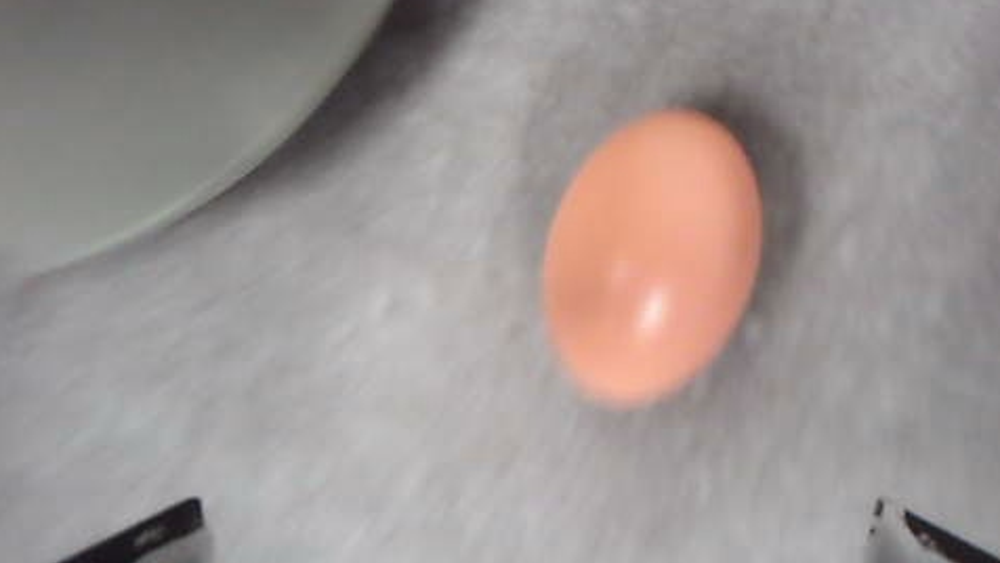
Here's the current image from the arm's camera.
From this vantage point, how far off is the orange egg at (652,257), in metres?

0.184 m.

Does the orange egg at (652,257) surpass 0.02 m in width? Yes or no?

Yes.

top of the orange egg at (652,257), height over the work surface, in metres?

0.033 m.

